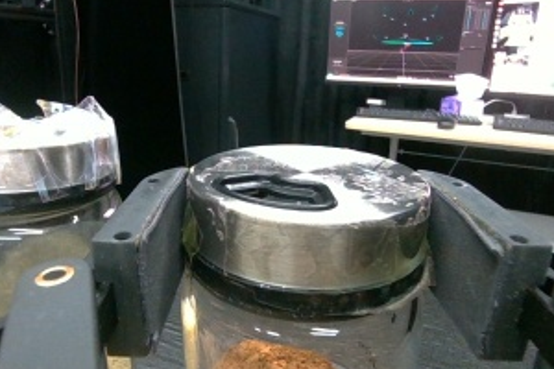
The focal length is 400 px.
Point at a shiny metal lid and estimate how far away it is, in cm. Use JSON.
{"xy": [340, 222], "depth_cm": 6.9}
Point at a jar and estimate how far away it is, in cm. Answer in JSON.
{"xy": [305, 285], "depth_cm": 7.0}
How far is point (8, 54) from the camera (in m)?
1.211
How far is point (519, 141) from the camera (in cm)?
119.8
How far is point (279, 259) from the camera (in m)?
0.070
